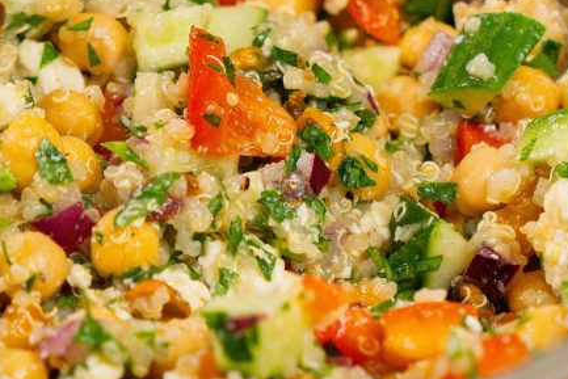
### From the image, estimate how long the red bell pepper piece at (x=231, y=106) really is. Report lengths in inches. Answer in JSON.
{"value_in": 0.9}

### Please estimate the real-world length of the diced cucumber at (x=175, y=33), taking its longest visible dimension. Report lengths in inches. Answer in JSON.
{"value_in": 0.8}

### open gripper how much for the red bell pepper piece at (x=231, y=106) (inches)? Answer in JSON.
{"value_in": 0.5}

### Can you estimate how wide the cucumber skin at (x=496, y=49) actually is (inches)? Answer in JSON.
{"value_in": 0.4}

### What is the distance between the diced cucumber at (x=175, y=33) and the cucumber skin at (x=496, y=49), measured point to point (inches)? Answer in JSON.
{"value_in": 2.0}

### Guess how far the cucumber skin at (x=496, y=49) is from the lens. Report lengths in inches. Answer in JSON.
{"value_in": 12.7}

